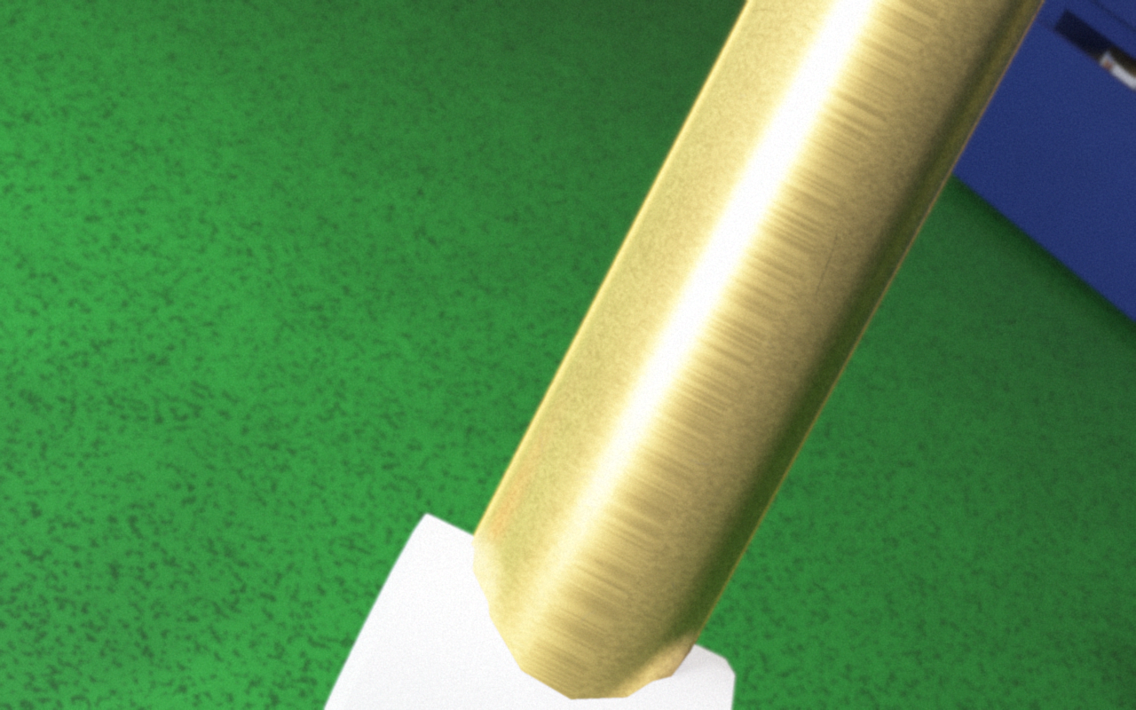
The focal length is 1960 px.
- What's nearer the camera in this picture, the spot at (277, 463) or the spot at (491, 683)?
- The spot at (491, 683)
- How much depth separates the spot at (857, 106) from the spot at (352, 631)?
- 14.4 inches
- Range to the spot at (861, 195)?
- 12.8 inches
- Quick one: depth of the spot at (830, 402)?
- 39.6 inches
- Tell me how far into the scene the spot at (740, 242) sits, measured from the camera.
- 12.8 inches
